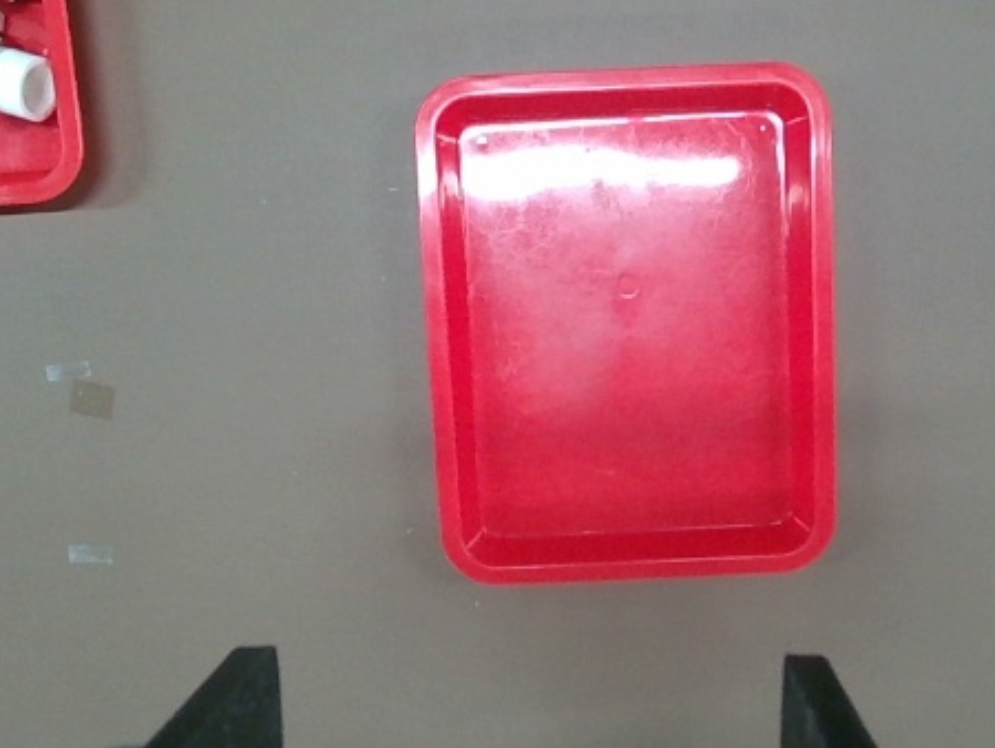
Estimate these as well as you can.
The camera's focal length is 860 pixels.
TCP to the tray located at (626, 224) along tool axis: 16.7 inches.
in-plane offset from the gripper axis to the tray located at (626, 224): Right 1.4 inches; up 4.0 inches.
